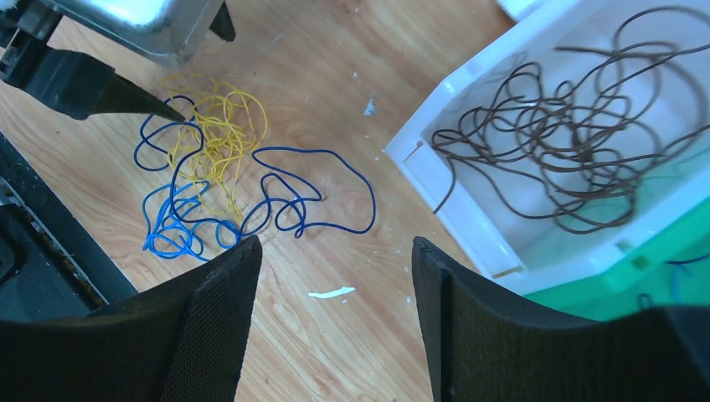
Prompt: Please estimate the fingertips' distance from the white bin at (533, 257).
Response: 13.5 cm

